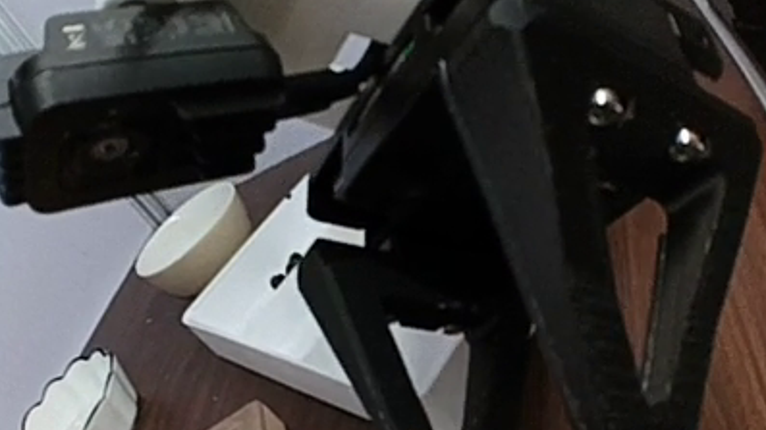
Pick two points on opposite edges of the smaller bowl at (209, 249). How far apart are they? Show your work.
Actual size ≈ 10.2 cm
Edges: (155, 284), (240, 199)
Size in the image = √((240 − 155)² + (284 − 199)²) = 120 px
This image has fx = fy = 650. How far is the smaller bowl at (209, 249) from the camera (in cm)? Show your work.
Depth = focal length × actual size ÷ size in the image = 650 × 10.2 ÷ 120 = 55.2 cm
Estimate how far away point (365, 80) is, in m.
0.15
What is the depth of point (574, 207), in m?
0.09
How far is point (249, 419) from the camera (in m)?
0.37
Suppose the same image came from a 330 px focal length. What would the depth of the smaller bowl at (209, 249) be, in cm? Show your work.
Depth = focal length × actual size ÷ size in the image = 330 × 10.2 ÷ 120 = 28.0 cm
